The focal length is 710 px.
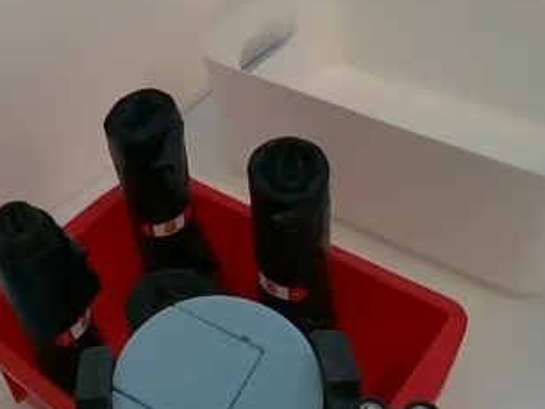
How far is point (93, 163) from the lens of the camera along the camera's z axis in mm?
594

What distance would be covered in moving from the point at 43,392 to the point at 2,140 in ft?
0.694

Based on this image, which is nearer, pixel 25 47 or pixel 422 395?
pixel 422 395

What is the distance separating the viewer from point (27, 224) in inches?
13.03

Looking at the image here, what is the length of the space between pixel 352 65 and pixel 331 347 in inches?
21.04

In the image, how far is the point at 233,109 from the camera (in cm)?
53.9

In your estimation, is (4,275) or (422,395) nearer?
(4,275)

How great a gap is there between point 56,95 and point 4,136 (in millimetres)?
52

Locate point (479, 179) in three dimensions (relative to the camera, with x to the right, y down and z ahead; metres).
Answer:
(0.121, -0.016, 0.434)

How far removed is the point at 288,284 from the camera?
378 mm

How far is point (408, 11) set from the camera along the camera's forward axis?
61.8 cm

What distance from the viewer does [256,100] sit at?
1.681 ft

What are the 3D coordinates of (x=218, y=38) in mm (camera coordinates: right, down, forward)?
(-43, -133, 555)

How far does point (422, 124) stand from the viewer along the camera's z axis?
631mm

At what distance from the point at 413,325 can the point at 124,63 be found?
1.030 feet

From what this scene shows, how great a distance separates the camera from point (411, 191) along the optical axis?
1.563 ft

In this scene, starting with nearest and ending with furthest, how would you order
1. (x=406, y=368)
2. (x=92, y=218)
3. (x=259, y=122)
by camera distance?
(x=406, y=368), (x=92, y=218), (x=259, y=122)

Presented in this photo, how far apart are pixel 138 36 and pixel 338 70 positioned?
0.680 ft

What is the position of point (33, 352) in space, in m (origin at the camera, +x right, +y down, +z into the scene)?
(-0.133, 0.082, 0.385)

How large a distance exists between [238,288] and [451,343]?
0.529ft

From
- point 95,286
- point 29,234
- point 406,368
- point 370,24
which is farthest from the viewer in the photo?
point 370,24

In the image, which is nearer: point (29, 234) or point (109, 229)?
point (29, 234)

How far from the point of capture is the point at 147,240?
1.424ft
